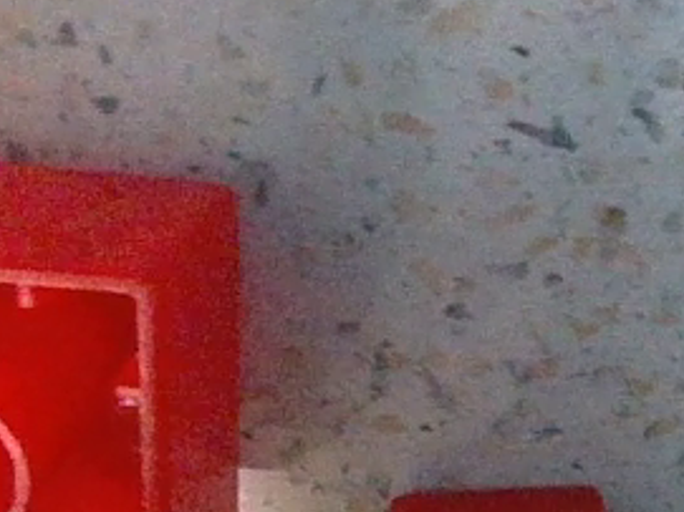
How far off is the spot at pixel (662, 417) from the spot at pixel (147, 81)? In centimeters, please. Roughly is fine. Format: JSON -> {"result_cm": 5}
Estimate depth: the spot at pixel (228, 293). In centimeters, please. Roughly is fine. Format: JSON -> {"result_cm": 8}
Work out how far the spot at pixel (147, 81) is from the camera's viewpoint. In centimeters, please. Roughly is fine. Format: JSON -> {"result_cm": 8}
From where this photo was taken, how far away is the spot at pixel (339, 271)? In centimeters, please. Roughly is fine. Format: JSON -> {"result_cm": 8}
